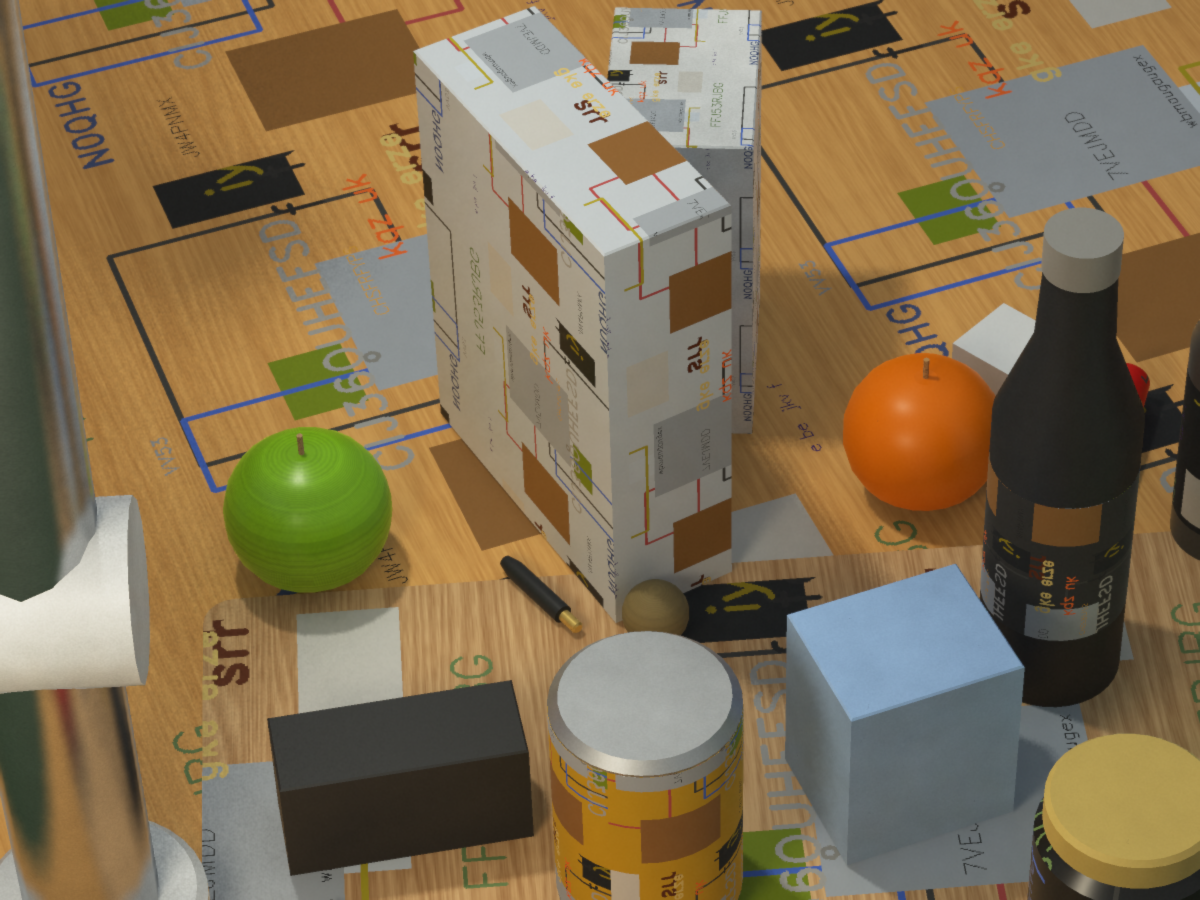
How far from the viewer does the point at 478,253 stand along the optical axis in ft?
5.004

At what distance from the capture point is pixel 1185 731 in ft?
4.902

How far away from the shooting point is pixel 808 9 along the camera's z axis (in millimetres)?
1861

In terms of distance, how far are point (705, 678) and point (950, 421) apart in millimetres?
230

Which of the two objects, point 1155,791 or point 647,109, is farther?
point 647,109

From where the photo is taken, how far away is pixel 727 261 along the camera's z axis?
4.741 ft

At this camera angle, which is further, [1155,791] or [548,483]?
[548,483]

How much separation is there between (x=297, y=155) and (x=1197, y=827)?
0.682 meters

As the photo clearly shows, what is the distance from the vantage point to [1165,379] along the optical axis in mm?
1651

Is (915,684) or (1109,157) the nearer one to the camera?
(915,684)

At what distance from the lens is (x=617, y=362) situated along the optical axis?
144.7cm

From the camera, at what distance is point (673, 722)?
53.41 inches

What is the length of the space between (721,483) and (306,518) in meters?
0.175

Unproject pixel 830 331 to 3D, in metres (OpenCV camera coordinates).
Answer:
(0.107, -0.055, 1.681)

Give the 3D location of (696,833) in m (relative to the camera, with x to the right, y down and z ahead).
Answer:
(0.036, 0.145, 1.373)

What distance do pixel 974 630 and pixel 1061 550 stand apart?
5.3 cm

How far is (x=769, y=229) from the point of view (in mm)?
1735
